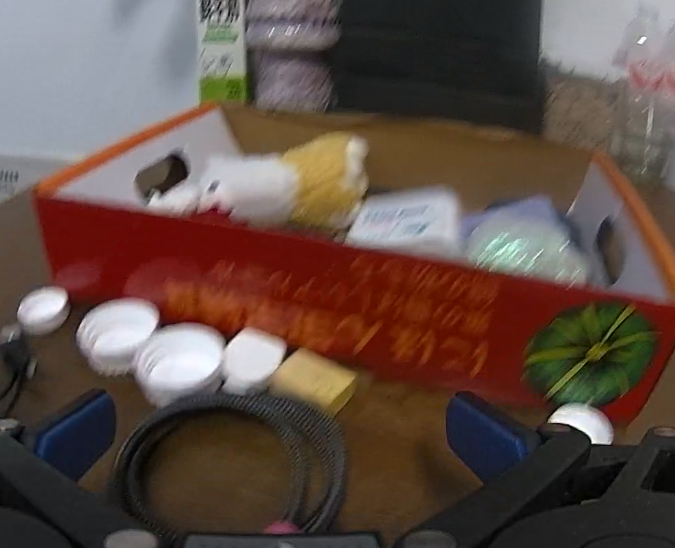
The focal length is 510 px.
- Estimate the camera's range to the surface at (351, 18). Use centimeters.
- 59.3 cm.
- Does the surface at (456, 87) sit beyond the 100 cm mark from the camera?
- No.
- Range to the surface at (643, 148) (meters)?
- 0.532 m.
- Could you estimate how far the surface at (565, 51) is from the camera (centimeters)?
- 62.0 cm.
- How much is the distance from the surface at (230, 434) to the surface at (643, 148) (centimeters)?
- 58.1 cm.
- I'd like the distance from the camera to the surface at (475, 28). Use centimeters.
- 54.9 cm.
